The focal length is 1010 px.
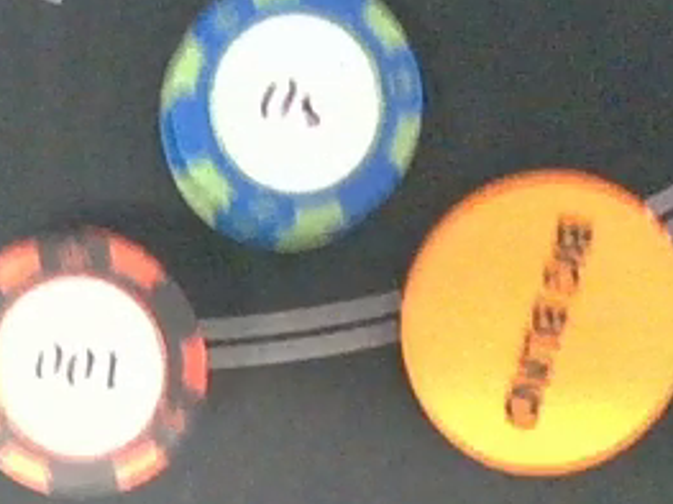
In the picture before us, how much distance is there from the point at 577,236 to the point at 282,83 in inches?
2.16

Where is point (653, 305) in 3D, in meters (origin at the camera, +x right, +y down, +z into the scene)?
(0.052, 0.009, 0.177)

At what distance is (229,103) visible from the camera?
16.2 centimetres

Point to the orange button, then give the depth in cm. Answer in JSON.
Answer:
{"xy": [548, 321], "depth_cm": 17.4}

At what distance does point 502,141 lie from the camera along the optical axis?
0.177 meters

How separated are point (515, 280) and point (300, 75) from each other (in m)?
0.049

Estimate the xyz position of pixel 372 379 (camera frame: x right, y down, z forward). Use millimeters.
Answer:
(6, 22, 174)

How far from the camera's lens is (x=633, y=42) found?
0.181 meters

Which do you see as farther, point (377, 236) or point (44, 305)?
point (377, 236)

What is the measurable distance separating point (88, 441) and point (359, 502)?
0.164 ft

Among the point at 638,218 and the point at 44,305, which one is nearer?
the point at 44,305

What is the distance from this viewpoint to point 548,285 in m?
0.174

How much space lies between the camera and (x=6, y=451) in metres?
0.149

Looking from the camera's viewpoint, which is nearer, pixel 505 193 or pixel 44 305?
pixel 44 305

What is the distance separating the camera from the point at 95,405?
5.96 inches

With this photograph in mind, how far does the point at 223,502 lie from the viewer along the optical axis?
169 millimetres

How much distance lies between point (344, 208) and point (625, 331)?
52mm

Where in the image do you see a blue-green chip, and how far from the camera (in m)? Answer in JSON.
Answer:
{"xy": [290, 106], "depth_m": 0.164}

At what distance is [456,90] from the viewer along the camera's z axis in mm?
175
